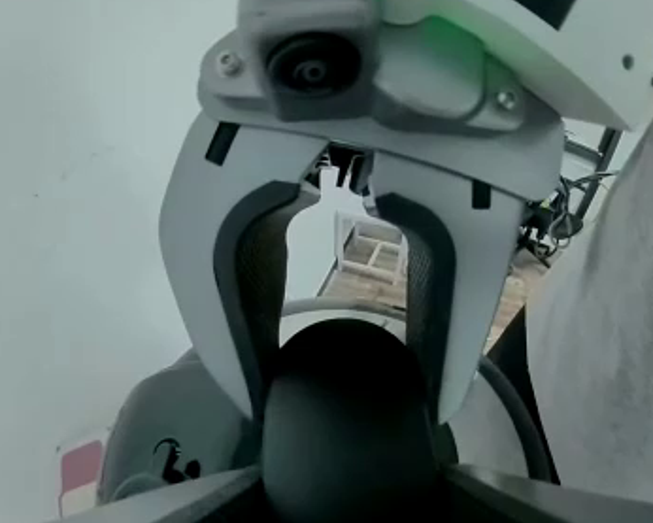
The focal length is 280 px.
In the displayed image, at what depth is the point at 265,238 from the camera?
117mm

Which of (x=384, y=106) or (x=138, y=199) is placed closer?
(x=384, y=106)

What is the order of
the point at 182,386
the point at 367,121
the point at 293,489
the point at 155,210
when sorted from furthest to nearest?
the point at 155,210 → the point at 182,386 → the point at 367,121 → the point at 293,489

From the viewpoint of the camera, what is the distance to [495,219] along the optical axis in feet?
0.314

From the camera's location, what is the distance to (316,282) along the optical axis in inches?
58.80

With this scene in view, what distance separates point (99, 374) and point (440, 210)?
0.529 metres

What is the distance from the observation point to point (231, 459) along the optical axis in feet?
0.306

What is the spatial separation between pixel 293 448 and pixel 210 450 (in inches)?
1.91

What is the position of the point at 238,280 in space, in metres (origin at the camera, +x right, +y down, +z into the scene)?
(-0.033, 0.006, 0.105)

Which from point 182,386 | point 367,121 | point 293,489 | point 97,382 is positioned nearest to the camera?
point 293,489

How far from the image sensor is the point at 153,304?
1.610 ft

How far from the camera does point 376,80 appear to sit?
73mm

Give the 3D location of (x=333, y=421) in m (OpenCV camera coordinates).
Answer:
(0.002, 0.051, 0.080)

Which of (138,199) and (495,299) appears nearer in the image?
(495,299)

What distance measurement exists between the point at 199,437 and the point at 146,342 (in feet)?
1.552

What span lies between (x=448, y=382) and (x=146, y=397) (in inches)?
5.57

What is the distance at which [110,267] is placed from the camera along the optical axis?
15.60 inches

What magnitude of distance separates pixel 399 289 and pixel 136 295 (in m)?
1.563

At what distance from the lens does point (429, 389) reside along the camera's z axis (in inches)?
3.98

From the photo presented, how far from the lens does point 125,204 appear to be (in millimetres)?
412

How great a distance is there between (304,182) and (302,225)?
3.634 feet

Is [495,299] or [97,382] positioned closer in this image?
[495,299]

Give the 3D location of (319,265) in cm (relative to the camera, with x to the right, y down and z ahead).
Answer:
(-3.5, 1.8, 152.1)
